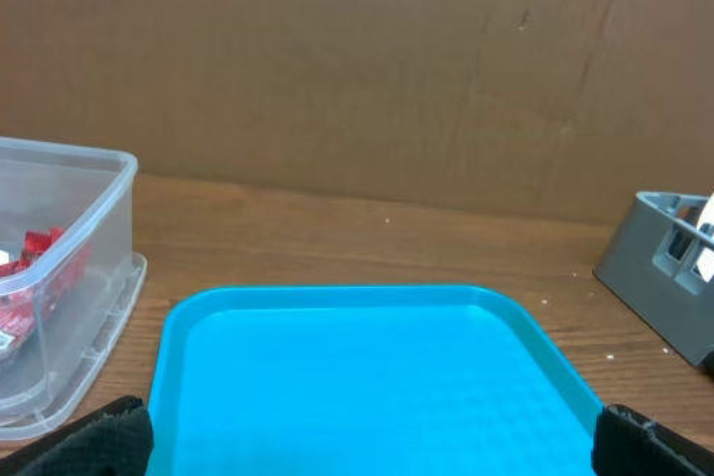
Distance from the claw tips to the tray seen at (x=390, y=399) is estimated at 237 mm.
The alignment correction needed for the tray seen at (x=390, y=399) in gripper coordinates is 11 mm to the right and 158 mm down.
